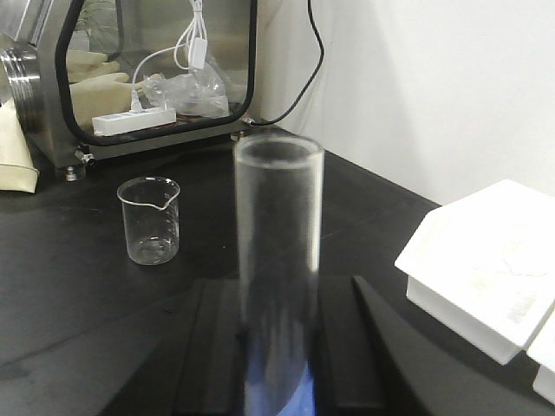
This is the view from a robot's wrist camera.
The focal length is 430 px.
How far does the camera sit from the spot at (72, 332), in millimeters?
490mm
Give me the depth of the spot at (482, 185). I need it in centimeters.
72.8cm
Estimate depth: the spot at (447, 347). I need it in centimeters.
48.4cm
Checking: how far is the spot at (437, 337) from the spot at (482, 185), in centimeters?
33.5cm
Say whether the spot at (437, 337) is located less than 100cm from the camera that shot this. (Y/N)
Y
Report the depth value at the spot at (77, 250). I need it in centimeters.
63.8cm
